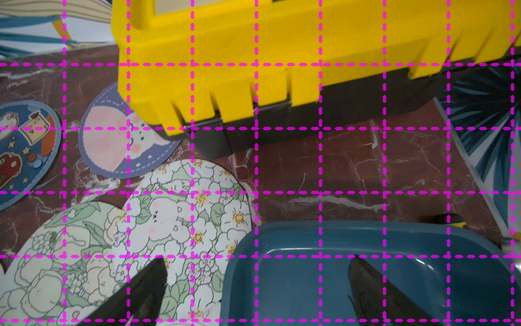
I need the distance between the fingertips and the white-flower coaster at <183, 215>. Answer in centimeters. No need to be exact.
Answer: 18 cm.
